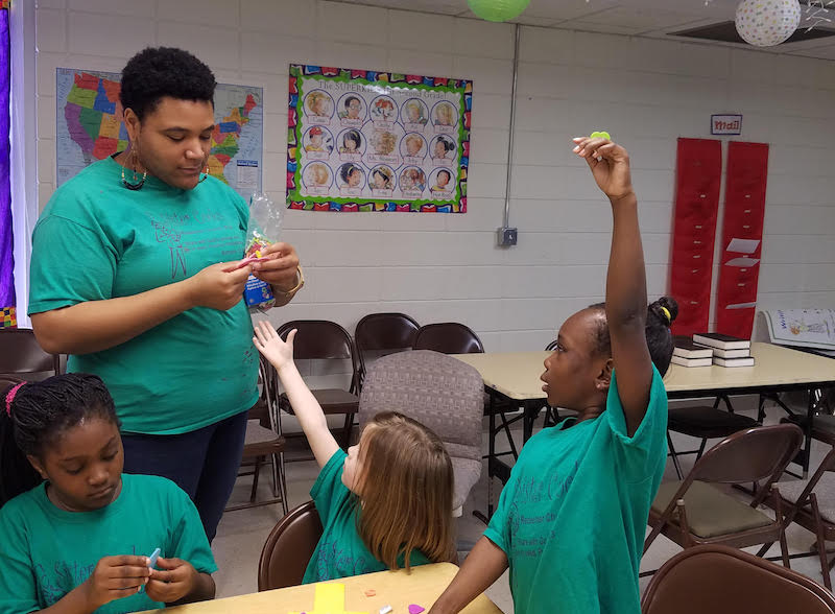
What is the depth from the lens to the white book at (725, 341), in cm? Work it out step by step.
Edges: (692, 336), (750, 347)
Actual span across the line of sight ≈ 30.7 cm
Span in the image = √((750 - 692)² + (347 - 336)²) = 59 px
Focal length ≈ 800 px
Depth = focal length · actual span / span in the image = 800 · 30.7 / 59 = 416.3 cm
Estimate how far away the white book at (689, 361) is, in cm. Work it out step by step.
Edges: (671, 360), (712, 362)
Actual span across the line of sight ≈ 21.2 cm
Span in the image = √((712 - 671)² + (362 - 360)²) = 41 px
Depth = focal length · actual span / span in the image = 800 · 21.2 / 41 = 413.7 cm
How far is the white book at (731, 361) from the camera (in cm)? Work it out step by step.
Edges: (712, 362), (754, 362)
Actual span across the line of sight ≈ 21.8 cm
Span in the image = 754 - 712 = 42 px
Depth = focal length · actual span / span in the image = 800 · 21.8 / 42 = 415.2 cm
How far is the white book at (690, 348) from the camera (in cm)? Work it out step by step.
Edges: (673, 350), (712, 350)
Actual span across the line of sight ≈ 20.3 cm
Span in the image = 712 - 673 = 39 px
Depth = focal length · actual span / span in the image = 800 · 20.3 / 39 = 416.4 cm
